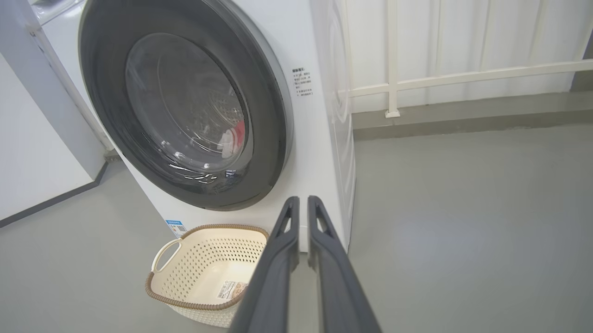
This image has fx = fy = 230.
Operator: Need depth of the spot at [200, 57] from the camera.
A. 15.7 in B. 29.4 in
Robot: A
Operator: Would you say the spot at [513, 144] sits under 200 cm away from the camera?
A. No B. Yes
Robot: B
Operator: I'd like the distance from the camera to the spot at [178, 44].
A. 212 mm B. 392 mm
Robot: B
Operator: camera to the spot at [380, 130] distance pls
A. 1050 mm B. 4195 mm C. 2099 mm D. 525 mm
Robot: A
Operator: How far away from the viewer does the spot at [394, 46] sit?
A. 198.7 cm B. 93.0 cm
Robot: B
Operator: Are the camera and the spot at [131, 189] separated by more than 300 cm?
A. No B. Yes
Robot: A
